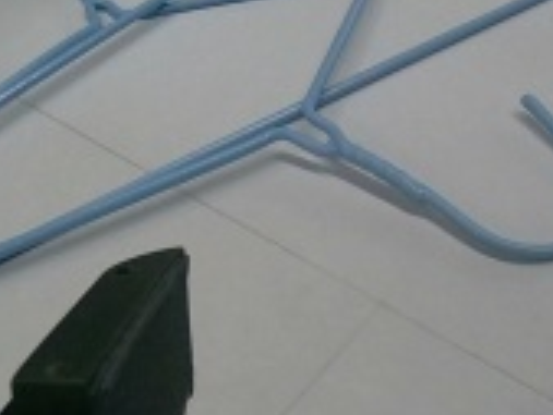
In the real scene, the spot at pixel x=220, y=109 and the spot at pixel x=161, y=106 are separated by 2.3 centimetres, point to point.
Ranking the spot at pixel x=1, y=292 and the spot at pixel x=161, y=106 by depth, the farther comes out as the spot at pixel x=161, y=106.
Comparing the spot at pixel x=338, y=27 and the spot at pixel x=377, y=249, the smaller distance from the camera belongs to the spot at pixel x=377, y=249.
